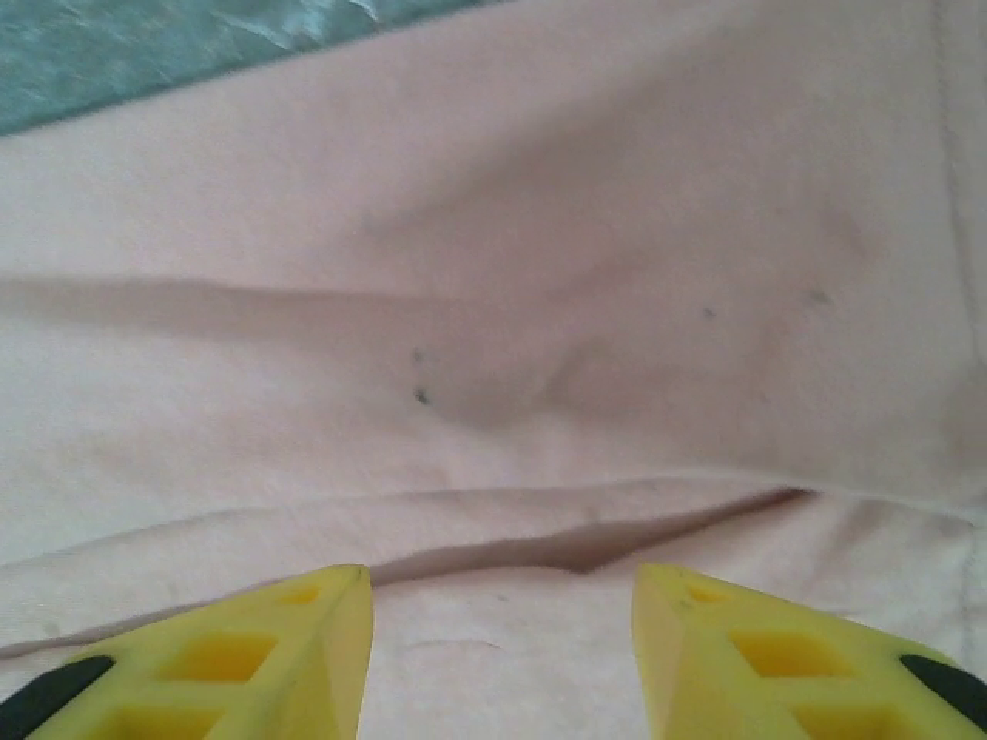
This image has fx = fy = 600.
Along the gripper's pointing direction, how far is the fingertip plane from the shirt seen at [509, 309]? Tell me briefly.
Around 0.054 m forward.
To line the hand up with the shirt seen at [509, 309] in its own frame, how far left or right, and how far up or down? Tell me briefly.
Move the gripper 0.002 m right and 0.026 m up.
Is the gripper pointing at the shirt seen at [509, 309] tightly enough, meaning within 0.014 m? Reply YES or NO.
NO
